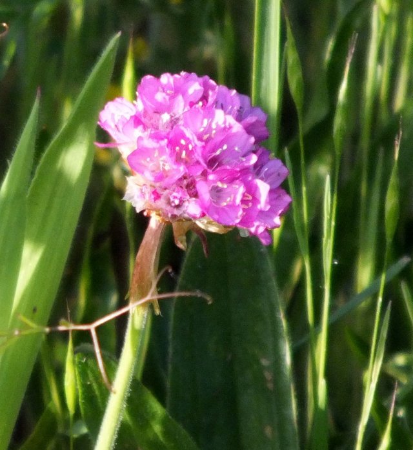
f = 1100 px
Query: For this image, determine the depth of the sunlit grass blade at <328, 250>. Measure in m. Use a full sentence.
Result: In this image, the depth of the sunlit grass blade at <328, 250> is roughly 0.125 metres.
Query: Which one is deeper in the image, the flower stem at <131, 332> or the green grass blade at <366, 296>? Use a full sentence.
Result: Depth comparison of the green grass blade at <366, 296> and the flower stem at <131, 332>: the farther is the green grass blade.
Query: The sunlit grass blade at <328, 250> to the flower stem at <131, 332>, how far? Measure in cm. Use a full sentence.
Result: The sunlit grass blade at <328, 250> and the flower stem at <131, 332> sit about 2.4 centimetres from each other.
